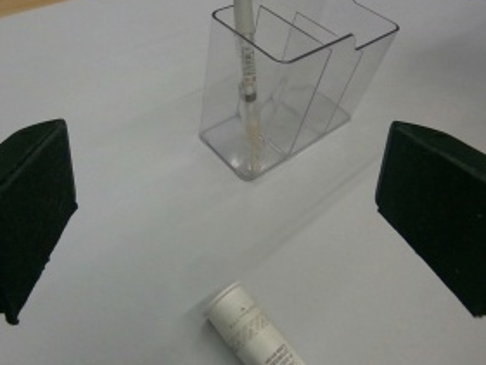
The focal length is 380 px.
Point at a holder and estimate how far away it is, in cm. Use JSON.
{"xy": [305, 75], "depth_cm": 21.4}
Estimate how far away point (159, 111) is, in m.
0.31
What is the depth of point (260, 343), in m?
0.18
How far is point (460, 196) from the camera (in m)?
0.07
